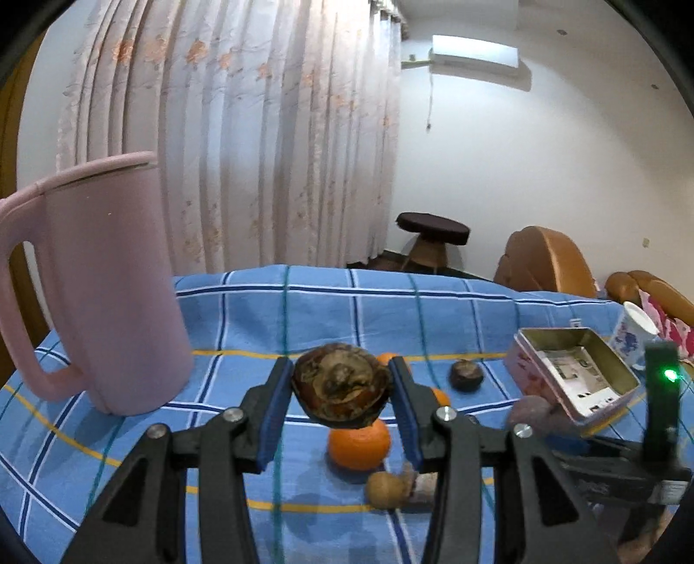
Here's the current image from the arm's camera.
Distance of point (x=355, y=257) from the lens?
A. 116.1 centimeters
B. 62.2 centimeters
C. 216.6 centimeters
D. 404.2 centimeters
C.
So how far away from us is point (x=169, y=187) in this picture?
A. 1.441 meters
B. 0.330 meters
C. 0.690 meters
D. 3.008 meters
C.
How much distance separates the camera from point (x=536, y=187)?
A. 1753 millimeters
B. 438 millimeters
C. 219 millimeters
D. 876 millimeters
A.
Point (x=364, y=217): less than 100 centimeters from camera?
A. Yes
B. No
B.
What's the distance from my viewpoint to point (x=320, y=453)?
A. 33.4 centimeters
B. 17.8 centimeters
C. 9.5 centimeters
B.
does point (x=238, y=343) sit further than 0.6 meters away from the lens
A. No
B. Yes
A.
